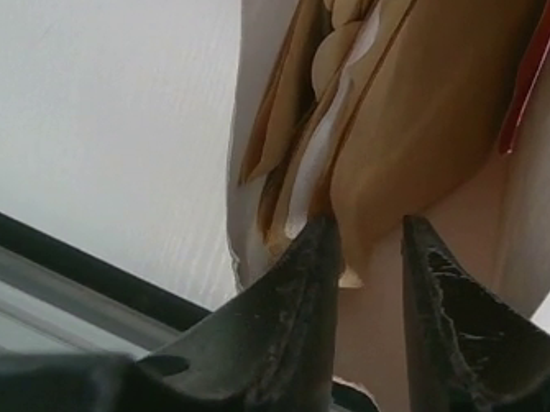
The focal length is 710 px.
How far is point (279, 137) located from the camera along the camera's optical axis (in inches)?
5.27

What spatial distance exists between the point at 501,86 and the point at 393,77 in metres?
0.071

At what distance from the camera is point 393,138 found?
155mm

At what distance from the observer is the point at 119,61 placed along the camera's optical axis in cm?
27.7

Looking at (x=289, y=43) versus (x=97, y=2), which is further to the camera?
(x=97, y=2)

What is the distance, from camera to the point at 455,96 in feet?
0.572

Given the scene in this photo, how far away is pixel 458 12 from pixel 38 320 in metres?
0.278

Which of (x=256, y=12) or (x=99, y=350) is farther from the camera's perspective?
(x=99, y=350)

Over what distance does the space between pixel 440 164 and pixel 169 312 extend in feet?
0.629

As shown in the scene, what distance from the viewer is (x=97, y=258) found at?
1.113 feet

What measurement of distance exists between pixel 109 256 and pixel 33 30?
10.3cm

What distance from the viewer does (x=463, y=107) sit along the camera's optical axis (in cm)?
18.2

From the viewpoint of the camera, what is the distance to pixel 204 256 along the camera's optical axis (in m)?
0.313

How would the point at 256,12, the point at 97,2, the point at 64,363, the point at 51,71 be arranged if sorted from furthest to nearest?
the point at 51,71 > the point at 97,2 > the point at 256,12 > the point at 64,363

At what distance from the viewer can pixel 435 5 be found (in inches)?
5.63

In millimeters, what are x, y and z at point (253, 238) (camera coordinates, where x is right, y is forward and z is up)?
(-4, 141, -6)

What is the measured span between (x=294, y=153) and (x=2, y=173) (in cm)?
22.3

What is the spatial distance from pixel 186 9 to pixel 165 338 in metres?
0.161

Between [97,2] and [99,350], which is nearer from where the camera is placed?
[97,2]

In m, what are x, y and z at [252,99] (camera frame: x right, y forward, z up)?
(-0.004, 0.125, 0.019)

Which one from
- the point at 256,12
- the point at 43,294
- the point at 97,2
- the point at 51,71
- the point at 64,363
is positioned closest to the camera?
the point at 64,363

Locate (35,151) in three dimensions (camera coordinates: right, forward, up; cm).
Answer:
(-9.9, 31.3, 2.4)

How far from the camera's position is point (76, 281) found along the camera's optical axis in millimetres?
357
